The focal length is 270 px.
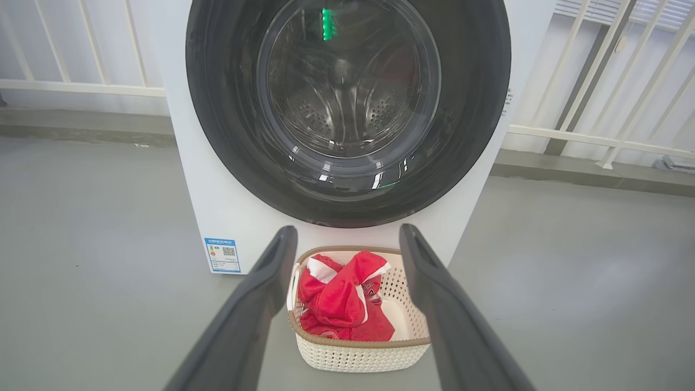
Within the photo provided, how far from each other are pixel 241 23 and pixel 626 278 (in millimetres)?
1241

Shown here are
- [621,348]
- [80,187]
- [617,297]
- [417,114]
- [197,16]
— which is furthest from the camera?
[80,187]

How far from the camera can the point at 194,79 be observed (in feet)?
1.295

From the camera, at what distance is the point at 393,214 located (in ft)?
1.698

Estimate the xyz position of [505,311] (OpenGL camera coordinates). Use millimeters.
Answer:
(399, -313, -661)

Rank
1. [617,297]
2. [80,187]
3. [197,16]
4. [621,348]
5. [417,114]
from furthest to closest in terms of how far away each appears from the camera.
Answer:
[80,187], [617,297], [621,348], [417,114], [197,16]

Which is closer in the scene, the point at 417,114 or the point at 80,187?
the point at 417,114

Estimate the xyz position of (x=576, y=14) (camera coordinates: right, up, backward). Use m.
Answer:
(1.126, 0.861, -1.240)

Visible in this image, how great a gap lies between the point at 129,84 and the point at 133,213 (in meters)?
0.788

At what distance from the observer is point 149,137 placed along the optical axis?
1.230 metres

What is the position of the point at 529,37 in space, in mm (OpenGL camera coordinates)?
(292, 244, -414)

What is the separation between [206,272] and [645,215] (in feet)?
5.947

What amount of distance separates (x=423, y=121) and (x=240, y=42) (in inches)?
12.66

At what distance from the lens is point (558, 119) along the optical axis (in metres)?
1.515

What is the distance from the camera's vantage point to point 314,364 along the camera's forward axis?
0.461 m

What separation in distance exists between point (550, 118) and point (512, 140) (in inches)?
8.92

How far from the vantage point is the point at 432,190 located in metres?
0.493

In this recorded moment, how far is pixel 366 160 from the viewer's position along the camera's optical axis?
1.754 feet

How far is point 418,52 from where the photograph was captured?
1.363 ft

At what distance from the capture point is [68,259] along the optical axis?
0.669 meters

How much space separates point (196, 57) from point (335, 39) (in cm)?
21.2

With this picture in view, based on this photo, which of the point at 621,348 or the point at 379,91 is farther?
the point at 621,348

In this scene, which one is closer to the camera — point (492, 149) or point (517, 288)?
point (492, 149)
